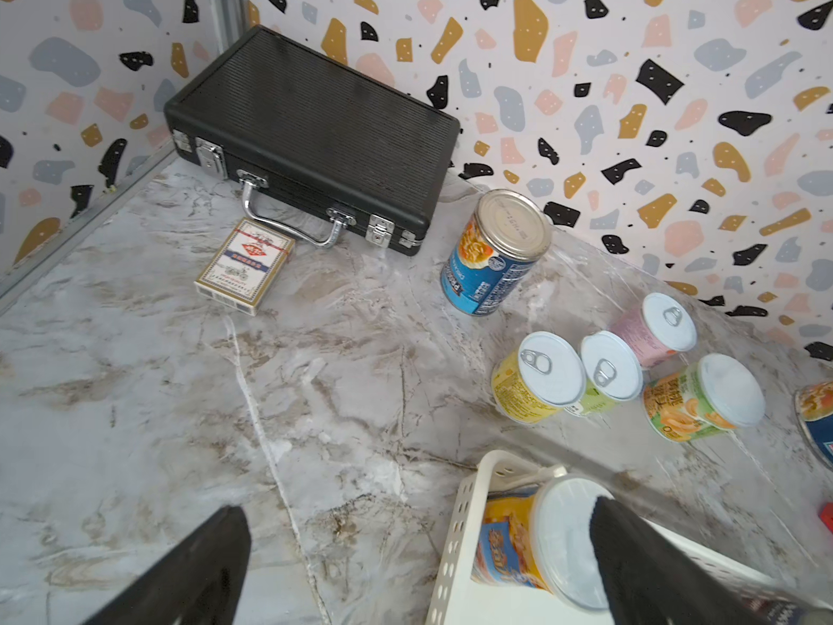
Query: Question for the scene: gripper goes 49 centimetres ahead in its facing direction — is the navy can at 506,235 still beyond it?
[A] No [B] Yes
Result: [A] No
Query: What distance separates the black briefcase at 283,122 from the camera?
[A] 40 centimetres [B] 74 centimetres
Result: [A] 40 centimetres
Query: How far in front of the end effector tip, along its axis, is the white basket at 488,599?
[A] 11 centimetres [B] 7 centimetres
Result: [A] 11 centimetres
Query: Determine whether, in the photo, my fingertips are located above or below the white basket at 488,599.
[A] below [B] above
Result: [B] above
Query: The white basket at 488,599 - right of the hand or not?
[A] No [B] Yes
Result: [B] Yes
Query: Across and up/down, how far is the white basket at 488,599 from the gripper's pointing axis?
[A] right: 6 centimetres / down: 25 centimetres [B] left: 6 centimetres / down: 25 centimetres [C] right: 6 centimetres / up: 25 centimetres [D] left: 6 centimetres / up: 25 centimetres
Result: [A] right: 6 centimetres / down: 25 centimetres
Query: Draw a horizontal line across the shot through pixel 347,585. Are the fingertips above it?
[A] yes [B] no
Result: [A] yes
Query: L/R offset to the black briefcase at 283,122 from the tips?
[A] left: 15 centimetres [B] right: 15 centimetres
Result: [A] left: 15 centimetres
